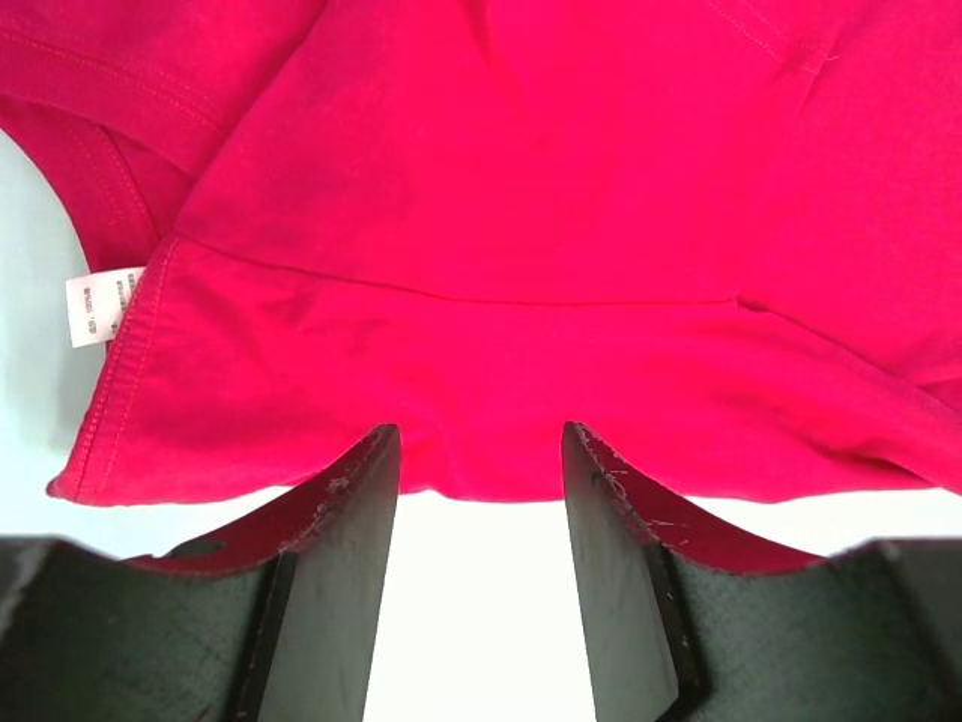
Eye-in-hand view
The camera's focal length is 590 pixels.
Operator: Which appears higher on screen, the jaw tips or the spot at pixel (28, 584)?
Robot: In the camera image, the jaw tips appear higher than the spot at pixel (28, 584).
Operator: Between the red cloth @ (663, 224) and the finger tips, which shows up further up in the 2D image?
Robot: In the 2D image, the red cloth @ (663, 224) appears further up.
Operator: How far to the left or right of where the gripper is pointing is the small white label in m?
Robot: Laterally, the small white label lies away from the gripper tips by 0.125 m left.
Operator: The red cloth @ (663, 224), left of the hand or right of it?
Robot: To grasp the red cloth @ (663, 224), the jaws have to slide right.
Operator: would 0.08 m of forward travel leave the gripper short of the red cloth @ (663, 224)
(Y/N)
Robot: Y.
